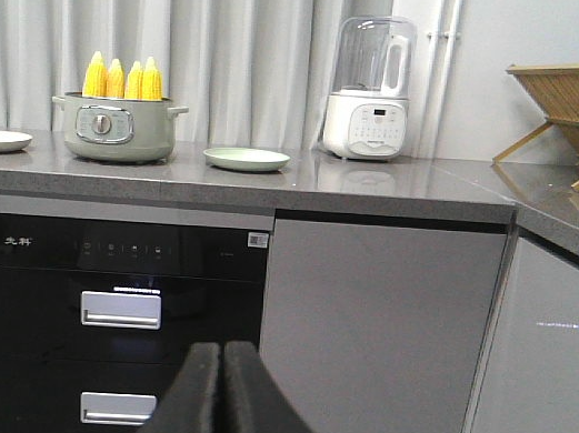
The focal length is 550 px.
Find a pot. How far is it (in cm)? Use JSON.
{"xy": [105, 129], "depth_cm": 112.0}
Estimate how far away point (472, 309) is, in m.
1.12
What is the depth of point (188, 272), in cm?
112.0
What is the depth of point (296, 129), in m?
1.64
